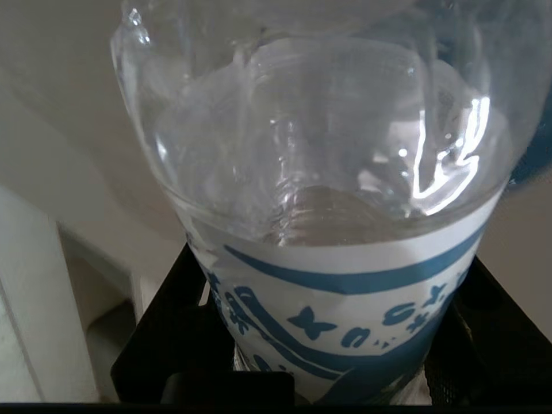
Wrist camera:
How far is the point at (24, 349) from where the picture was taken? Measure in inches.
Answer: Maybe 29.8 inches.
The point at (8, 341) is it farther from camera than the point at (30, 26)? Yes or no?
Answer: Yes.
Compute the depth of the point at (172, 241) in camera coordinates. Measure in inches.
Answer: Approximately 10.8 inches.
Determine whether the point at (71, 100) or the point at (5, 213) is closer to the camera.
Answer: the point at (71, 100)
Compute the depth of the point at (68, 52) in camera coordinates. Measure in inches.
Answer: Estimated at 9.5 inches.
